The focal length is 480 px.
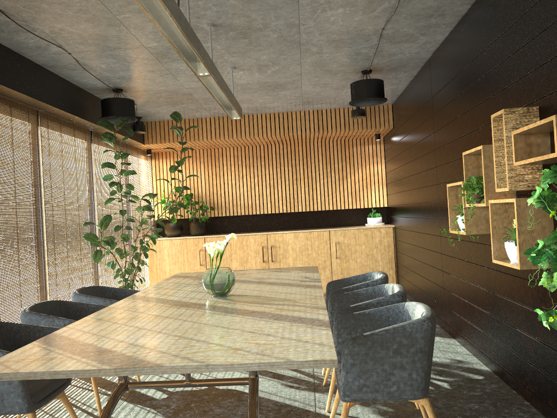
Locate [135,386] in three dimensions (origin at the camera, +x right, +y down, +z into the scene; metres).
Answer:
(-0.90, 1.11, 3.03)

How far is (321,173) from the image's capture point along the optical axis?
10.00m

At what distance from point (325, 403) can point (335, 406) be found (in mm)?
579

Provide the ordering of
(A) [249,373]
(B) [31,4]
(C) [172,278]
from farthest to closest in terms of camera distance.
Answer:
(C) [172,278]
(B) [31,4]
(A) [249,373]

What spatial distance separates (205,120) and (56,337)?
21.2ft

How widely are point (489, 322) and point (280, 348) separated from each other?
9.57ft

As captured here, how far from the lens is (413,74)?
272 inches

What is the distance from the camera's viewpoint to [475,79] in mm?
4602

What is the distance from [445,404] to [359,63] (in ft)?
13.7

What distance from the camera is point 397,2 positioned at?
432 centimetres

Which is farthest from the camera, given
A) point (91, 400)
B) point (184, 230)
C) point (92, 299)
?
point (184, 230)

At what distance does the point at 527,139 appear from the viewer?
3.28m

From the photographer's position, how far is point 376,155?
33.3 ft

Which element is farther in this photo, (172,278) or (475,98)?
(172,278)

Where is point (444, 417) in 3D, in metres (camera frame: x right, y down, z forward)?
(1.27, 1.59, 3.68)

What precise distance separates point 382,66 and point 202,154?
484 centimetres

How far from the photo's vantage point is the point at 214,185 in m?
10.1

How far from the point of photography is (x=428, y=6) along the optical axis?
14.9 feet

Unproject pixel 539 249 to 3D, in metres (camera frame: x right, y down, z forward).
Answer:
(1.08, 0.17, 2.00)

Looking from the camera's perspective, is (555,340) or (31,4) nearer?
(555,340)

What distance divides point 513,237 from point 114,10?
3801 millimetres

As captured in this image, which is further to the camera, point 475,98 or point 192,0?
point 475,98

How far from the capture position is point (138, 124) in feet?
28.0
